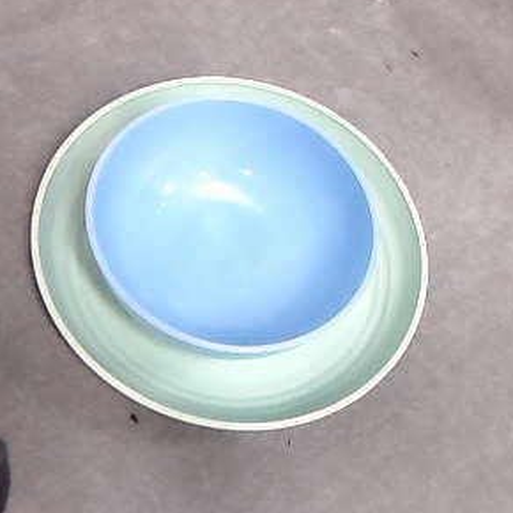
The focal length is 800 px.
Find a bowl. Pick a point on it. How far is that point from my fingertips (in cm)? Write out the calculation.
Where the fingertips would meet: pixel (315, 454), depth ≈ 12.3 cm
Bowl: pixel (230, 216), depth ≈ 43.5 cm
Ahead = object depth - fingertip depth = 43.5 - 12.3 = 31.2 cm
Right of the fingertips ≈ -4.3 cm
Down from the fingertips ≈ -5.4 cm
Distance = √(ahead² + right² + down²) = √(31.2² + (-4.3)² + (-5.4)²) = 32.0 cm
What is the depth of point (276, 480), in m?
0.38
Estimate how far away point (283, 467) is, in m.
0.39
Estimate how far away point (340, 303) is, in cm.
39.1
